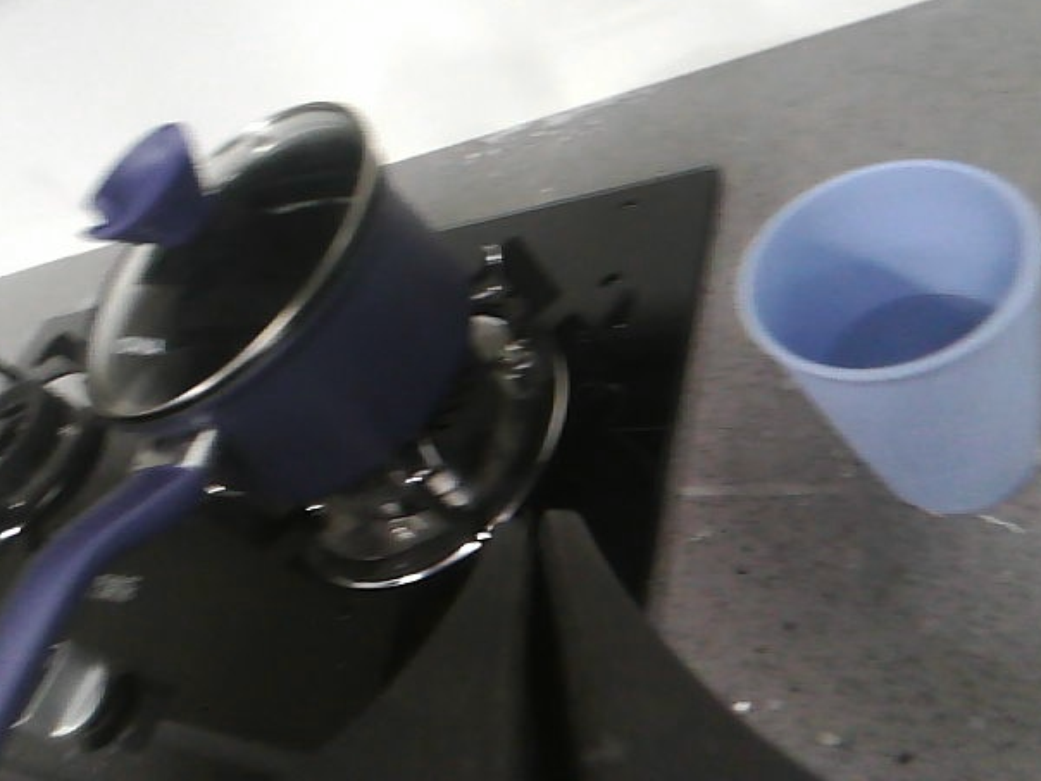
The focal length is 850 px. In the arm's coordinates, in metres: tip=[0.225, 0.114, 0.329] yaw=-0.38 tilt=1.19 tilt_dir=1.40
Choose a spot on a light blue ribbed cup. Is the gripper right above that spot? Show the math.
Light blue ribbed cup: at (890, 288)
Going straight down, the gripper lands: below the picture
Gap right in the picture ≈ 0.063 m
Gap up in the picture ≈ 0.168 m
Picture right, in the arm's axes = (cos(yaw), sin(yaw)) = (cos(-0.38), sin(-0.38)) = (0.929, -0.371)
Picture up, in the arm's axes = (-sin(yaw), cos(yaw)) = (0.371, 0.929)
Move = gap right · picture right + gap up · picture up = 0.063 · (0.929, -0.371) + 0.168 · (0.371, 0.929) = (0.121, 0.133) m
Target = tip + move = (0.225, 0.114) + (0.121, 0.133) = (0.346, 0.247) m
Distance to move = √(0.121² + 0.133²) = 0.180 m
Lined up (within 0.02 m)? 0.180 ≥ 0.02, so no
